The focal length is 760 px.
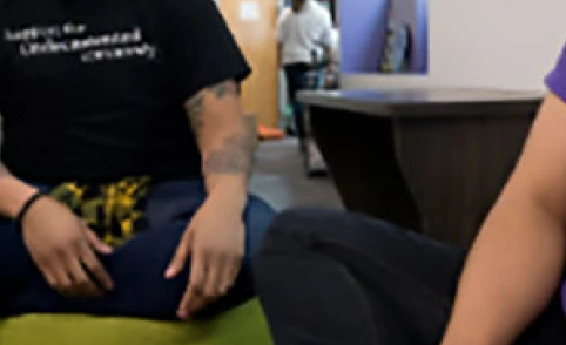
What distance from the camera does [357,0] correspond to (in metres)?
4.89

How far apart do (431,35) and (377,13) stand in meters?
2.22

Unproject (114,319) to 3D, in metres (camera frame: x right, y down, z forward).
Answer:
(-0.23, 0.20, 1.04)

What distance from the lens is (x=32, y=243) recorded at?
1.04m

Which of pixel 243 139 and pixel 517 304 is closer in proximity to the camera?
pixel 517 304

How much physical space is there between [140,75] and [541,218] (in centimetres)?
70

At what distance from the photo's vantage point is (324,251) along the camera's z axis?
762mm

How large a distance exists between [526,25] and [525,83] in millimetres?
164

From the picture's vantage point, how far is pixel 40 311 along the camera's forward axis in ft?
3.51

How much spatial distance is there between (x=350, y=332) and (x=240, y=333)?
43 cm

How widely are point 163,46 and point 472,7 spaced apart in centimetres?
137

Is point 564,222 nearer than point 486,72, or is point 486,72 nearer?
point 564,222

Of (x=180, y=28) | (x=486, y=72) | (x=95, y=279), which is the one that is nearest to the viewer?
(x=95, y=279)

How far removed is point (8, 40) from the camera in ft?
3.98

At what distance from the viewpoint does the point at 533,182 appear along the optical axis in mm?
790

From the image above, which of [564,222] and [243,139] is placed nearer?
[564,222]

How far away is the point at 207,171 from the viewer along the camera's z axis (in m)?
1.19

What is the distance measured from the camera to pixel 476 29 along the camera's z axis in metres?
2.30

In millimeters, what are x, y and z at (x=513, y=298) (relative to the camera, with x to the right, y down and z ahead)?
(222, 120, 730)

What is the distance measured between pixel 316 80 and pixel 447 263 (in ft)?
19.9

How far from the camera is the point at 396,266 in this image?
0.77 metres

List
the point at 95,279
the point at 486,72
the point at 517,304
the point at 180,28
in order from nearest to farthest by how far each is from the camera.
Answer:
1. the point at 517,304
2. the point at 95,279
3. the point at 180,28
4. the point at 486,72

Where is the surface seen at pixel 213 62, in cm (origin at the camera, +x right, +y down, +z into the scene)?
(-11, -18, 122)
